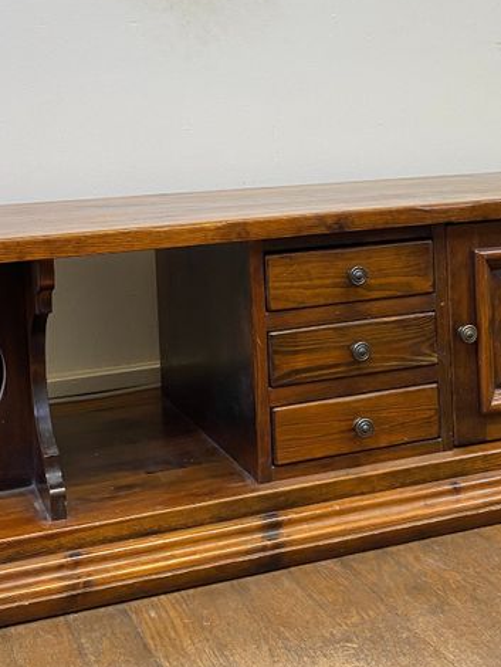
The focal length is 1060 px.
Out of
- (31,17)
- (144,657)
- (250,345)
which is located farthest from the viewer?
(31,17)

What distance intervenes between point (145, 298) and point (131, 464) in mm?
588

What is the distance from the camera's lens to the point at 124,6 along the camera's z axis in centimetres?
214

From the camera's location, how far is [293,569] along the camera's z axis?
158 centimetres

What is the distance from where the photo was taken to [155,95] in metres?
2.19

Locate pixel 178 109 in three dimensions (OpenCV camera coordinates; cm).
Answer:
(-15, -47, 221)

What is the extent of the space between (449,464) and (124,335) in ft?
2.80

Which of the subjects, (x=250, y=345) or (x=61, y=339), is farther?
(x=61, y=339)

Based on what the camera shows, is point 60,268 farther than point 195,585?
Yes

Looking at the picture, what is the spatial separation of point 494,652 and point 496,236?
0.68 m

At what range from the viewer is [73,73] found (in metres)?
2.13

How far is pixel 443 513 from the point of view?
1.65 meters

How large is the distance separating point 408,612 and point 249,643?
211mm

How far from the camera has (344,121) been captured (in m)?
2.33

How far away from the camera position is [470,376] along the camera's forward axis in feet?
5.67

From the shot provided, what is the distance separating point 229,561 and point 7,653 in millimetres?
321

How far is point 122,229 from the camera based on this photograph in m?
1.44

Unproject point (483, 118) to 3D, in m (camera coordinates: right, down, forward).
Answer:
(0.55, -0.51, 2.45)

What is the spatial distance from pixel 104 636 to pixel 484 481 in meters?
0.64

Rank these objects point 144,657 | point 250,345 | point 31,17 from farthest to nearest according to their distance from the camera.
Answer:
point 31,17 > point 250,345 > point 144,657

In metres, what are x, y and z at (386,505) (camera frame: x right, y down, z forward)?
(0.21, 0.26, 1.65)

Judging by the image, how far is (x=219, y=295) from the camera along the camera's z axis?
5.68 ft

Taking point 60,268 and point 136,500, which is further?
point 60,268
